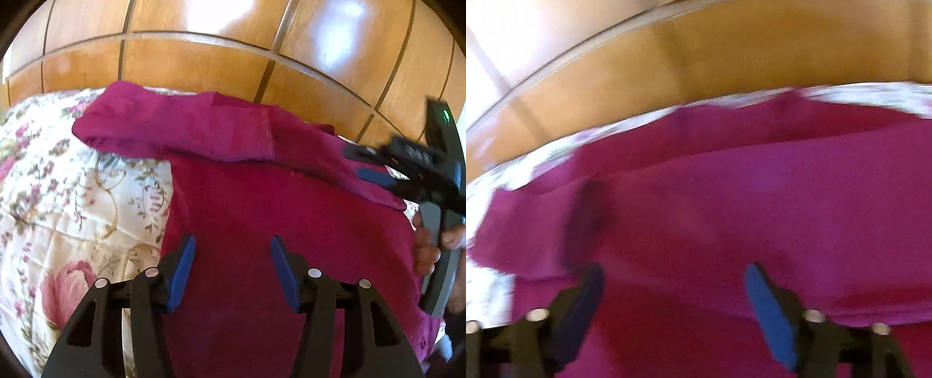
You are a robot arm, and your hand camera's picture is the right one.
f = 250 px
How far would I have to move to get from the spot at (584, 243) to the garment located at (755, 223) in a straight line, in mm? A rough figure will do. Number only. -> 128
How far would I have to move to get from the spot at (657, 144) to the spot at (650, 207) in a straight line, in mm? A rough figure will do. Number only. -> 76
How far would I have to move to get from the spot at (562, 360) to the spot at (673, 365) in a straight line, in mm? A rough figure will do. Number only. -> 78
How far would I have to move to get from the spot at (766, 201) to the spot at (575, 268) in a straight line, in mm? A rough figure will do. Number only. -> 147
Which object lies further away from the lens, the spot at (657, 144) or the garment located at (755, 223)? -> spot at (657, 144)
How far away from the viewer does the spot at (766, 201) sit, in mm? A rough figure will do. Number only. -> 153
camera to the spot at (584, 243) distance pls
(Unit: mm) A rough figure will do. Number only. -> 178
